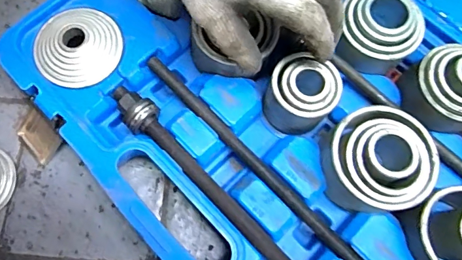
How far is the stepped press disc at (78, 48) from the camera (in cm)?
40.0
